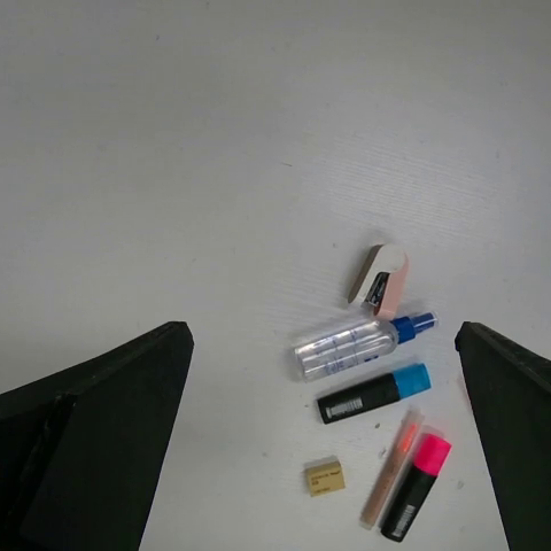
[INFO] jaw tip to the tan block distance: 30.0 cm
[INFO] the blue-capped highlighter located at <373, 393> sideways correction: 3.5 cm right
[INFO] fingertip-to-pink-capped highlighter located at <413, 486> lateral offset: 7.3 cm right
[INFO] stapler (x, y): <380, 277>
